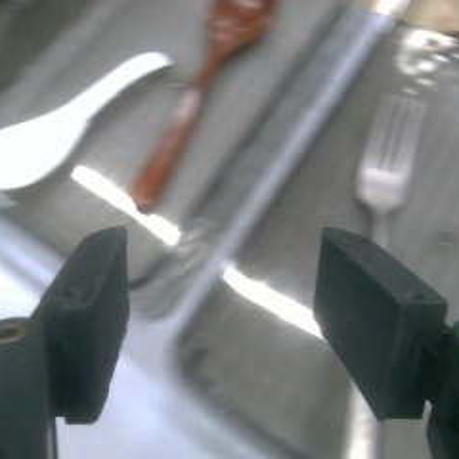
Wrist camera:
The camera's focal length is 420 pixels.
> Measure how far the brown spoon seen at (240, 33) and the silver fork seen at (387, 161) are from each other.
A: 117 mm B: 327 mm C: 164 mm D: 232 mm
A
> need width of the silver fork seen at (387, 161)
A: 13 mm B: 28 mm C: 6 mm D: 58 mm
B
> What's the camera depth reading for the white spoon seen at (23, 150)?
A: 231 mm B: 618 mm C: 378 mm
A
